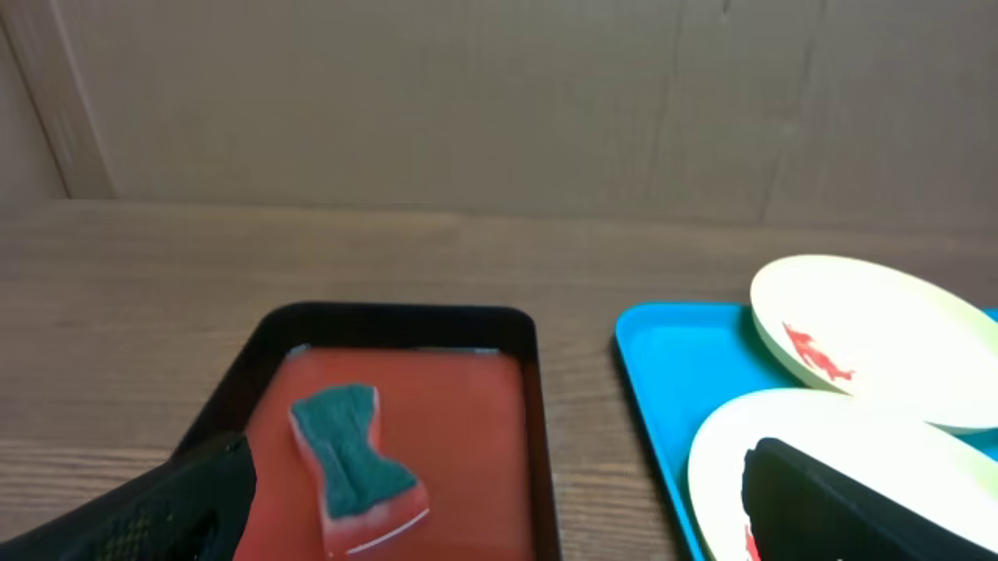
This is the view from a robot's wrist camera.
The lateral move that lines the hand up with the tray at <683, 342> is 0.146 meters right.
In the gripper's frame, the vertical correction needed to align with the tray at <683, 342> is 0.147 meters down.
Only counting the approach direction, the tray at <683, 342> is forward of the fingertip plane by 0.270 meters.
